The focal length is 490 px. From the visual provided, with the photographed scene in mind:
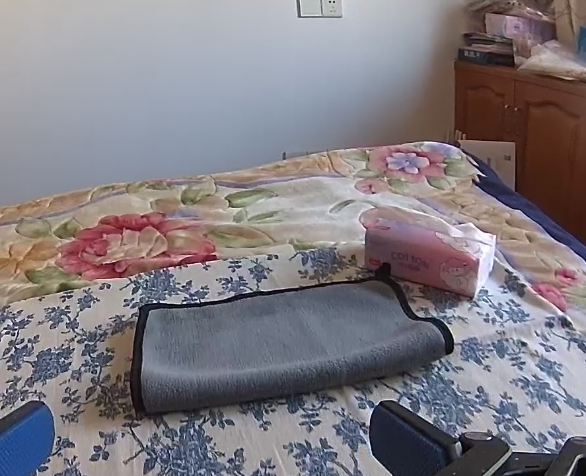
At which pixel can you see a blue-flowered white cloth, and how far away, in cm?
(211, 469), 33.6 cm

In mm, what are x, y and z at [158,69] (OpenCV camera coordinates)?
(-463, -614, 1653)

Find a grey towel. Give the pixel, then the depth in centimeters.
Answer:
[285,346], 47.6 centimeters

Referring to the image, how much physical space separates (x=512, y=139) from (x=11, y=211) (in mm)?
1635

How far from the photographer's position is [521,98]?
62.41 inches

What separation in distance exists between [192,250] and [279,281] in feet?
0.67

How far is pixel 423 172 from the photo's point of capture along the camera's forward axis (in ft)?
3.57

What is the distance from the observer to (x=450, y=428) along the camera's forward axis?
37.3cm

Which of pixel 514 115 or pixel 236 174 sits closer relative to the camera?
pixel 236 174

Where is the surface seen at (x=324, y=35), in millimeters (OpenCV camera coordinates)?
(141, -773, 1771)

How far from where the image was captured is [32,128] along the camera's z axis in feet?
5.21

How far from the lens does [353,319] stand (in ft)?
1.72

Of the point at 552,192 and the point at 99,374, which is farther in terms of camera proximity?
the point at 552,192

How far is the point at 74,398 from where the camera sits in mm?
408

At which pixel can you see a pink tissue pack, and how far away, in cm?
[427,257], 59.0 cm

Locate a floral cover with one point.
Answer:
[131, 237]

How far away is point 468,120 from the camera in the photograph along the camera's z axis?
6.361ft

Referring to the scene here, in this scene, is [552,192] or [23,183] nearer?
[552,192]

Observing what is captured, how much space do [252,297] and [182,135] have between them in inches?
52.36

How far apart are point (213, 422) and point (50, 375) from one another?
0.618 feet

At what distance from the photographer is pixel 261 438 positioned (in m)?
0.37
